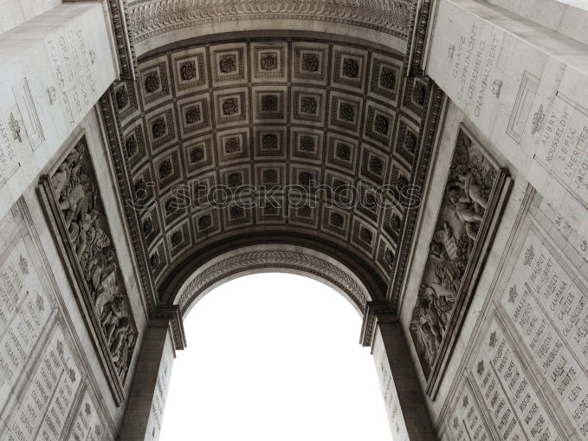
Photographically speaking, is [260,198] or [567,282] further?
[260,198]

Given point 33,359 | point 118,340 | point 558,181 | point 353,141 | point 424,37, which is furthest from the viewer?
point 353,141

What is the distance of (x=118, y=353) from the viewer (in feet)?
39.8

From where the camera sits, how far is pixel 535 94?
6579 mm

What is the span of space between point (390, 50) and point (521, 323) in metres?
7.26

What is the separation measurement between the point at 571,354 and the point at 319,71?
976 cm

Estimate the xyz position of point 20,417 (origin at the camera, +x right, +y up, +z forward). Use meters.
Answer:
(-4.46, -3.19, 7.96)

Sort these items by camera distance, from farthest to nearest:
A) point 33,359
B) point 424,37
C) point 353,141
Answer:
point 353,141 > point 424,37 > point 33,359

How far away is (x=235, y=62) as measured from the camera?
13812 mm

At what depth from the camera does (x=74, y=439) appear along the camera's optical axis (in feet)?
31.8

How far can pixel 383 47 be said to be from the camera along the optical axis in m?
12.4

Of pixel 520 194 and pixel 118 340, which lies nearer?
pixel 520 194

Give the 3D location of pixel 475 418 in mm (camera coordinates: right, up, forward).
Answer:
(3591, -3899, 10084)

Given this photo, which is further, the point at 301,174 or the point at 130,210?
the point at 301,174

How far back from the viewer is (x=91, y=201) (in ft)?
35.0

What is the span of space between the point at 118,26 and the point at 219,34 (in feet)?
13.3

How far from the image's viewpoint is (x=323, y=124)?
591 inches

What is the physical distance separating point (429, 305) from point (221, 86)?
8298 millimetres

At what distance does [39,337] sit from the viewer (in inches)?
337

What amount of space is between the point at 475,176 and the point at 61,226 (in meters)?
8.14

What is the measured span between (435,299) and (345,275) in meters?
5.27

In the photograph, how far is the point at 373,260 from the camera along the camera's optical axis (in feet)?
53.7

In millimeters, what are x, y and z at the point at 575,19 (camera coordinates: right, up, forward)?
(3805, 2727, 6697)
